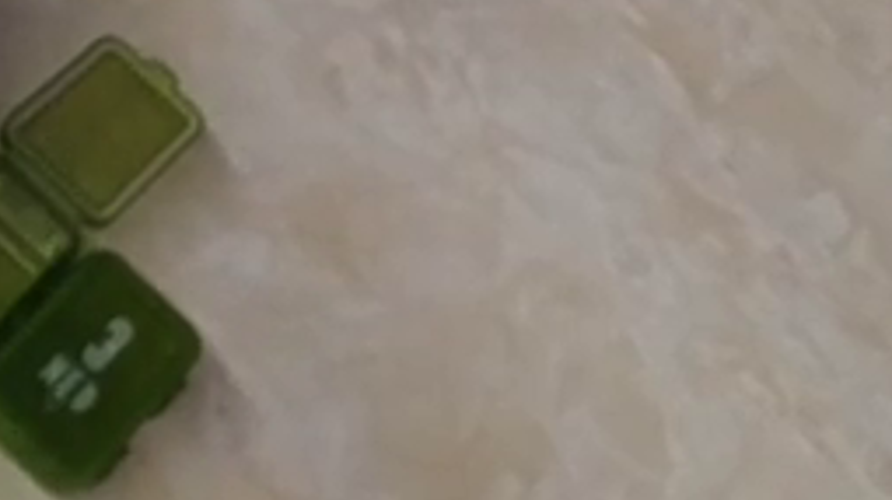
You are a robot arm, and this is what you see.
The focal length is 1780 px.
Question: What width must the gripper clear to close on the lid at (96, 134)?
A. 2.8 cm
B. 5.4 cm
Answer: A

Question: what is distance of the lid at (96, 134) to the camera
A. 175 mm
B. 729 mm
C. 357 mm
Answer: C

